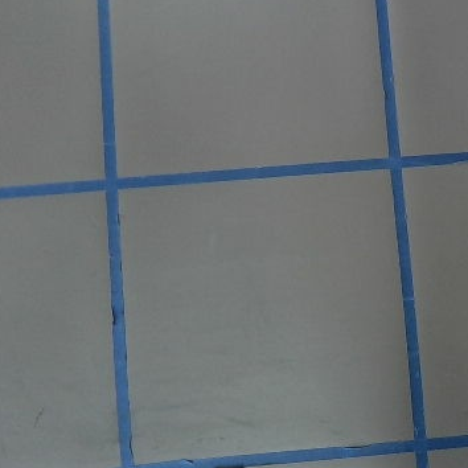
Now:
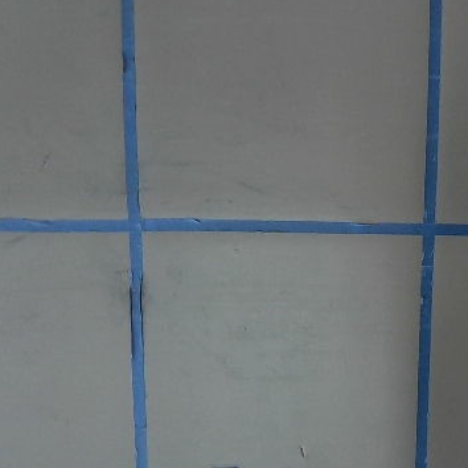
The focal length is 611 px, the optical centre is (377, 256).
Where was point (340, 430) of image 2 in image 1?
out of view
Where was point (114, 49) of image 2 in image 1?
[104, 304]
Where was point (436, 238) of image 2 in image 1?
[429, 453]
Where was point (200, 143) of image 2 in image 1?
[189, 384]
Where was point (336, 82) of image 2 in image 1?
[316, 313]
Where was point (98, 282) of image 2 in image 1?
out of view
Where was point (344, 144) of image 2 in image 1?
[329, 371]
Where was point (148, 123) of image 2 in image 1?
[139, 370]
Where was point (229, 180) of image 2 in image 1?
[220, 417]
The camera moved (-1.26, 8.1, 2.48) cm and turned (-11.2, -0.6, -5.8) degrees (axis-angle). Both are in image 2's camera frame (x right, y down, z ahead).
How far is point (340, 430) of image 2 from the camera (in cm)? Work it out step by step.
In image 1: out of view, so can't triangulate
Estimated depth ≈ 52.7 cm
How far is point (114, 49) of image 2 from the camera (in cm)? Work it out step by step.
In image 1: (104, 304)
Lens distortion: small
With the camera's turn undone = (104, 304) rotated by (11.2, 0.6, 5.8) degrees = (112, 157)
Disparity in y = 157 - 49 = 108 px
Pixels from centre = 157 - 256 = -99 px
Depth = (focal length × move down - pixels from centre × move ahead) / disparity = (611 × 8.1 - (-99) × 2.48) / 108 = (4949.1 - (-245.52)) / 108 = 5194.62 / 108 = 48.1 cm
